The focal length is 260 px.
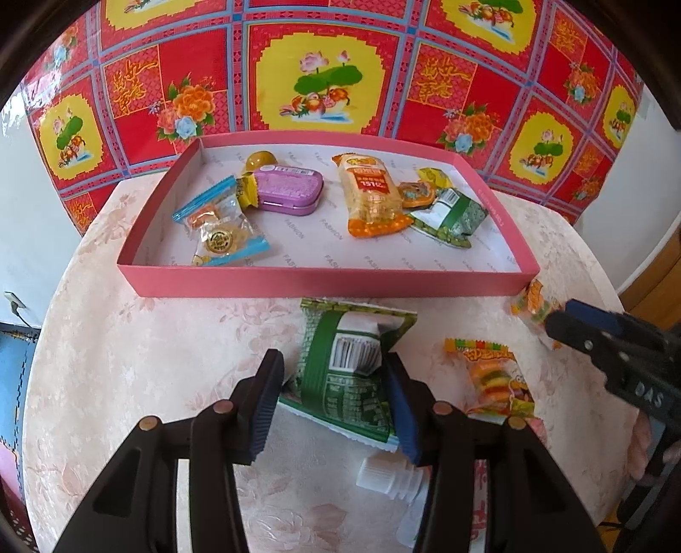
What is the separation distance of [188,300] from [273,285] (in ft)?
0.18

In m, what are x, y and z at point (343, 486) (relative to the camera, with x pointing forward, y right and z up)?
(0.093, 0.006, -0.089)

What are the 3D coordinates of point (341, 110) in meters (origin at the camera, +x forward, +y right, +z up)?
(0.201, 0.011, 0.167)

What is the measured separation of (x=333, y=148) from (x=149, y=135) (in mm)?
192

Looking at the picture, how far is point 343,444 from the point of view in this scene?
10.5cm

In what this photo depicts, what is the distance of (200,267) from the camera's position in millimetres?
117

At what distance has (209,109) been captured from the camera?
7.04 inches

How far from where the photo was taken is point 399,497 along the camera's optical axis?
8.3 centimetres

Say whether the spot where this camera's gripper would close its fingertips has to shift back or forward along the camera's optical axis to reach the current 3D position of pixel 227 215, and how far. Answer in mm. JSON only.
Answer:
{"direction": "forward", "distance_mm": 19}

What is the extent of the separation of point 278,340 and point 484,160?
304 mm

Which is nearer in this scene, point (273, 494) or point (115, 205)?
point (273, 494)

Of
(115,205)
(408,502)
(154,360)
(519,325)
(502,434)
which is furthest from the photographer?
(115,205)

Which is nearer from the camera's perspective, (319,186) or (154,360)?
(154,360)

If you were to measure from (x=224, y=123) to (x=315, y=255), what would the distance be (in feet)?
0.54

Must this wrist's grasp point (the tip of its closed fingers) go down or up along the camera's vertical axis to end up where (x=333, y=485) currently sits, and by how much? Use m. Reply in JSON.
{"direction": "down", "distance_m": 0.053}

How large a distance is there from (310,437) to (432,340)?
0.09m

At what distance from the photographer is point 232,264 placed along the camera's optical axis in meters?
0.15

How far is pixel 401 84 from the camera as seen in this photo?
17.8 centimetres

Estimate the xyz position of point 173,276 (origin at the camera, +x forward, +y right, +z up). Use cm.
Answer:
(12.1, -8.3, 0.7)

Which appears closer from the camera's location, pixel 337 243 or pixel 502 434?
pixel 502 434

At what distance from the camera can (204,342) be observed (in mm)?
126

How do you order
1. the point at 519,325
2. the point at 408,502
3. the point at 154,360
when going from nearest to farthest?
the point at 408,502 → the point at 154,360 → the point at 519,325

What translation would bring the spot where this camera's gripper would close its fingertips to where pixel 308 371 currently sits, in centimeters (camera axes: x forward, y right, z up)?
(-3.7, -0.8, 0.5)

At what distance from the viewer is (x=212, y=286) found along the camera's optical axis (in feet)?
0.43

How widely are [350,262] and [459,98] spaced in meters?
0.21

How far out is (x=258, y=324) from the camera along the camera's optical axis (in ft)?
0.45

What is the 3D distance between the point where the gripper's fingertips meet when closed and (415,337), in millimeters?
51
